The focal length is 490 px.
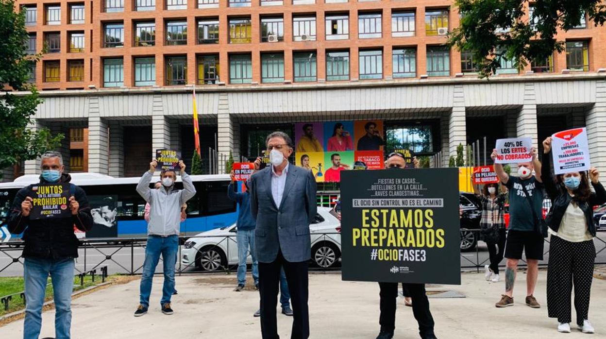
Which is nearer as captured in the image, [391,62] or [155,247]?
[155,247]

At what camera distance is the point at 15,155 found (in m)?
14.3

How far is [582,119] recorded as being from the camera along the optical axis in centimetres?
3569

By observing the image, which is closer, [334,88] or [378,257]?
[378,257]

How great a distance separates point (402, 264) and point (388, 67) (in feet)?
106

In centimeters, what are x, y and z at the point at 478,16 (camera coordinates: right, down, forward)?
(427, -371, 1191)

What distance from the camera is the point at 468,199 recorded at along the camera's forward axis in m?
16.7

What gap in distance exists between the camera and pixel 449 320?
6.01m

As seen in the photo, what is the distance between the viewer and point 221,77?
120 feet

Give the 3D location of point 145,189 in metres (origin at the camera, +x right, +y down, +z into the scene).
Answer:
(-2.26, 0.28, 7.04)

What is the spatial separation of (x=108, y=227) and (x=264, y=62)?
18.7 metres

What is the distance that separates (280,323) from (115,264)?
10096 millimetres

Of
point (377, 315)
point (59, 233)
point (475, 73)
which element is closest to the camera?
point (59, 233)

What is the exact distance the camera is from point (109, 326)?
20.6 feet

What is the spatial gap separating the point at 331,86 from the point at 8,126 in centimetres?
2381

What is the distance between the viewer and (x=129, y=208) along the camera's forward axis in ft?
76.4

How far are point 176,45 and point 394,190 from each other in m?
35.2

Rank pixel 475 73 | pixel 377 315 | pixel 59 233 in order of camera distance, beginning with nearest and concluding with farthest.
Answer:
pixel 59 233 → pixel 377 315 → pixel 475 73

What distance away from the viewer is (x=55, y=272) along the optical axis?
4.99 metres

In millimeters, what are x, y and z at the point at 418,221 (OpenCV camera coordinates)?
(1213, 542, 5137)

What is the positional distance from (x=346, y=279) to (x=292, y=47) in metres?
32.9

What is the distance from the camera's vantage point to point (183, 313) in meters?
7.02

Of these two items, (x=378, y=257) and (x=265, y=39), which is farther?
(x=265, y=39)
